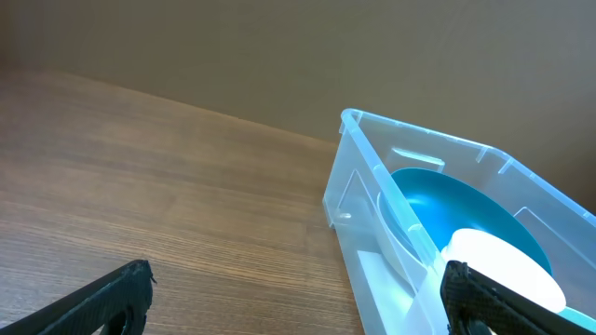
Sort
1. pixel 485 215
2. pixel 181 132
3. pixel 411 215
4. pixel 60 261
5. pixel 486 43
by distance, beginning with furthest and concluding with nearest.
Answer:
pixel 486 43, pixel 181 132, pixel 485 215, pixel 60 261, pixel 411 215

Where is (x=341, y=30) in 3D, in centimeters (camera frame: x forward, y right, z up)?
(52.5, 7.4, 24.1)

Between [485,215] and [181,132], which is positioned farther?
[181,132]

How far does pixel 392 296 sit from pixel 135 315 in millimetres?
298

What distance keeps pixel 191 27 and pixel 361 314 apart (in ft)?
1.69

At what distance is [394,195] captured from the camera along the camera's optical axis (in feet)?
0.79

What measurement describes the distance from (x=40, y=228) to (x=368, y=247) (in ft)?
1.11

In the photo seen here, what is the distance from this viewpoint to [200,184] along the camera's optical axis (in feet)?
1.29

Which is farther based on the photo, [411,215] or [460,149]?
[460,149]

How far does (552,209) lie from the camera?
0.37 metres

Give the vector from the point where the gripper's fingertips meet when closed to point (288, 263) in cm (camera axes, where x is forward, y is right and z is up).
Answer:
(23.1, -1.0, -7.0)

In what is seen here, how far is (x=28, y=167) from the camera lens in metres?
0.33

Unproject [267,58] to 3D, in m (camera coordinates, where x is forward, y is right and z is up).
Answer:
(0.551, -0.056, 0.201)

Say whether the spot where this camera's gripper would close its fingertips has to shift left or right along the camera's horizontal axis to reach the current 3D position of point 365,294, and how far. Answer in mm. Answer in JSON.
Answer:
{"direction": "right", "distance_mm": 72}

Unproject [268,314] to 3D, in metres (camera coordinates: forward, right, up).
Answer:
(0.271, -0.027, -0.131)

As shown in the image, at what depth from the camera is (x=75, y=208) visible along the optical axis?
30.3 cm

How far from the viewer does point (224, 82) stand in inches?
22.62

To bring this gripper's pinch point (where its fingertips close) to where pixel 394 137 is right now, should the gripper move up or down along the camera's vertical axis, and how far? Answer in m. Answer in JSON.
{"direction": "up", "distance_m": 0.077}

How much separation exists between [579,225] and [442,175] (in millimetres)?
157

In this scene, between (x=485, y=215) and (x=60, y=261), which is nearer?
(x=60, y=261)

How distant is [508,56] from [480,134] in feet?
0.53

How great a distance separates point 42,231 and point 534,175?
57.0 cm

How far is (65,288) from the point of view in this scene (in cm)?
23.7

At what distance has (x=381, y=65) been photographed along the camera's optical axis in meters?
0.56

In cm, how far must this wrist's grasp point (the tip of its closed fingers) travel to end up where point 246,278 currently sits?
21.9

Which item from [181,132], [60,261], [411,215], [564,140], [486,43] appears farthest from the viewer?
[564,140]

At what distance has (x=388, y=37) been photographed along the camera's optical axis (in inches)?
20.91
